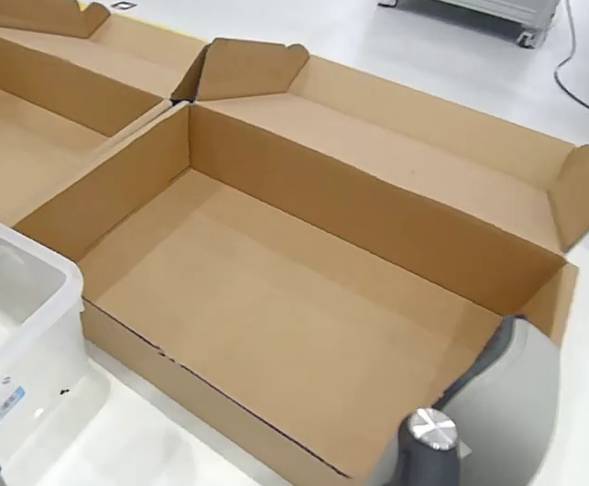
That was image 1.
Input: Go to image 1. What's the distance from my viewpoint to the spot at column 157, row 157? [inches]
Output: 15.0
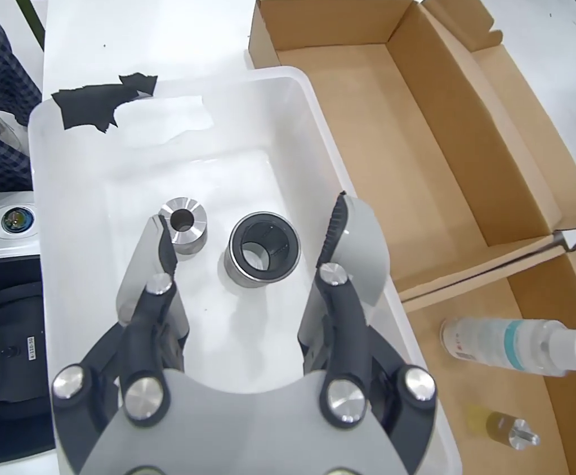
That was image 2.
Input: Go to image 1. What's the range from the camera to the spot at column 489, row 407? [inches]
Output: 3.5
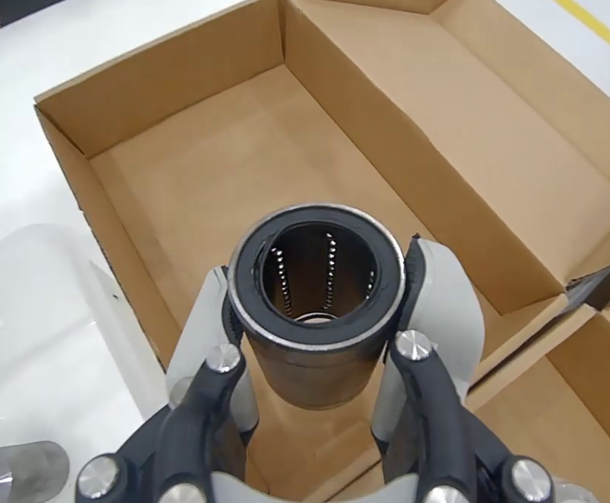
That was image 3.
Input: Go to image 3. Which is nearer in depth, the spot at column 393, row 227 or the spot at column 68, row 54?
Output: spot at column 393, row 227
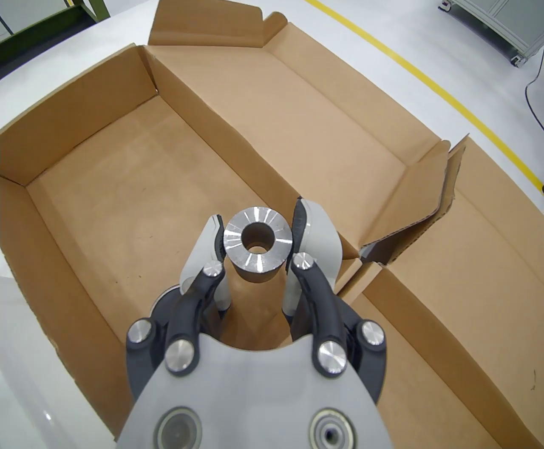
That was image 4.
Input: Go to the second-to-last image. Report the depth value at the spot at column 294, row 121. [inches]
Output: 12.9
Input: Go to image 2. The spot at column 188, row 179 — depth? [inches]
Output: 10.2
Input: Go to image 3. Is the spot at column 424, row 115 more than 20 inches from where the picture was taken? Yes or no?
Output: no
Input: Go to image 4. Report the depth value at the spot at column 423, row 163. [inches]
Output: 9.8
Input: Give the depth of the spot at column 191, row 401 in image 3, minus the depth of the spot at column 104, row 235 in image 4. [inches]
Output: -5.5
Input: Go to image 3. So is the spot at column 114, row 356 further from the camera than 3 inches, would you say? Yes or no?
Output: yes
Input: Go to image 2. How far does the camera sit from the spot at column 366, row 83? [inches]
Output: 13.6
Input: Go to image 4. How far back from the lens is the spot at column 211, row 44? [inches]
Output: 10.5
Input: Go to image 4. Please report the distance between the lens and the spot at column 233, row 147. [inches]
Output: 8.1
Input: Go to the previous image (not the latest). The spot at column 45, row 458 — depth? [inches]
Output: 8.5
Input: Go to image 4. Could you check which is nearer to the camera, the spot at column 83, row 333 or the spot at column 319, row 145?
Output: spot at column 83, row 333
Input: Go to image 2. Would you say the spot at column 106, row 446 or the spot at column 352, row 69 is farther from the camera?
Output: spot at column 352, row 69
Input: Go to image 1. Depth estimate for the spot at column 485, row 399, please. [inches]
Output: 3.5
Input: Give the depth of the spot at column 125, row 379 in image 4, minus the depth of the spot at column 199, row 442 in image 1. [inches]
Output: -3.7
